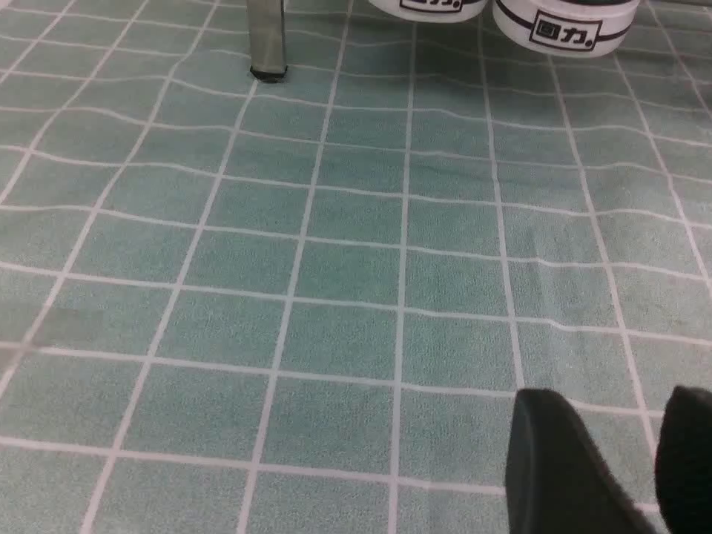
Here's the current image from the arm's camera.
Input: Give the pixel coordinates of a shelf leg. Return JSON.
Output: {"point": [268, 38]}
